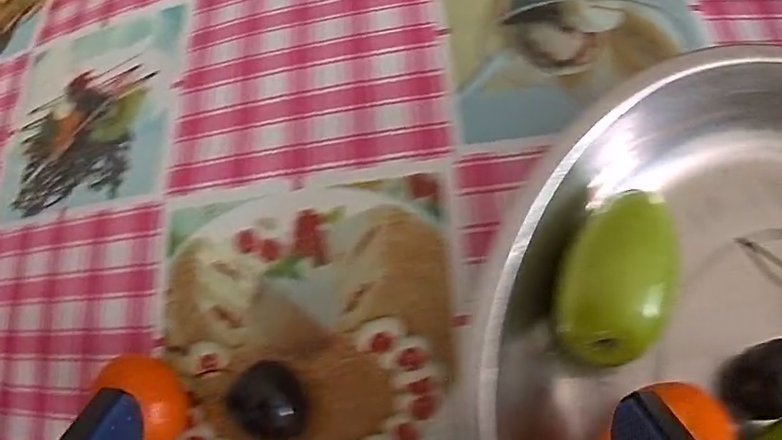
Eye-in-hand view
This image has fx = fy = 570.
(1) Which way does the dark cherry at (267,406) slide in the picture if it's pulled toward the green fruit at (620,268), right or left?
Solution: right
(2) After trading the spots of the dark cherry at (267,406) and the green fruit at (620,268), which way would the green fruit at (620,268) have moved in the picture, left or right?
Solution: left
